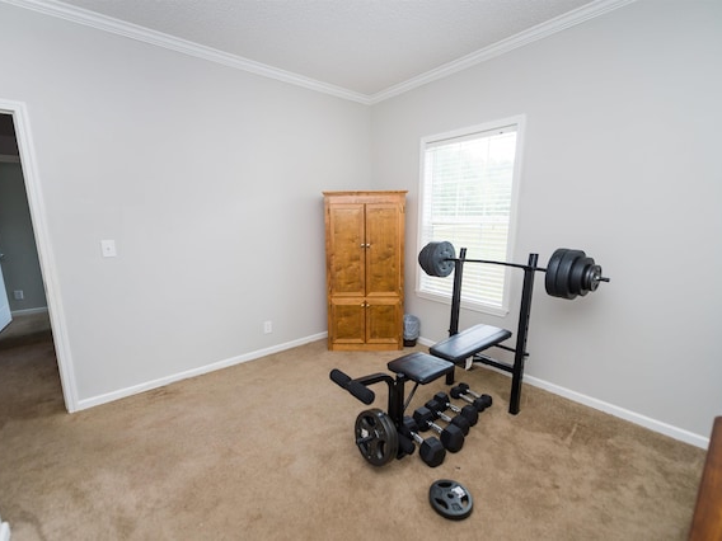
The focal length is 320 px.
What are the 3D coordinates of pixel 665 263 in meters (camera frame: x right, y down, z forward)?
(1.83, -0.04, 2.02)

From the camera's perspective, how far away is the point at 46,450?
1870mm

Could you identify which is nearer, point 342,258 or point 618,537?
point 618,537

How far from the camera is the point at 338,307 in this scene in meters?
3.28

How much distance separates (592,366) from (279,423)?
223 centimetres

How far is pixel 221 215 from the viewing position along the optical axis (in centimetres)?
275

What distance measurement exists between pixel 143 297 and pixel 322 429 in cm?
171

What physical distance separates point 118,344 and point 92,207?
1.03 metres

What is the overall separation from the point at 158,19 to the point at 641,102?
3.12m

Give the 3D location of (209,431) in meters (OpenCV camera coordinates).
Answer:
(-1.00, 1.06, 2.07)

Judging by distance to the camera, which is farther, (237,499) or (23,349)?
(23,349)

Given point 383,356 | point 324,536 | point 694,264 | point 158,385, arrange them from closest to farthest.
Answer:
point 324,536 → point 694,264 → point 158,385 → point 383,356

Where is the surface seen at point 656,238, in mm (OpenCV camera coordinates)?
(1795, -197, 2041)

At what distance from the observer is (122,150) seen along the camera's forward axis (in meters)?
2.24

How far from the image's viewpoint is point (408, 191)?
3.34 metres

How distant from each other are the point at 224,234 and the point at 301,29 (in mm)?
1671

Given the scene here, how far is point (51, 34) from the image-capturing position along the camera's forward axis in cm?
193

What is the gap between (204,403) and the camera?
2379mm

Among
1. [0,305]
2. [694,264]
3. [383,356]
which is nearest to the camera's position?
[694,264]

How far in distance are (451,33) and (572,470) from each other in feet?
9.54

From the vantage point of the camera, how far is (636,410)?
2.20 m

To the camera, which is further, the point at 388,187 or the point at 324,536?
the point at 388,187

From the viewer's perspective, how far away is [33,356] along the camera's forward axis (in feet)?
10.3
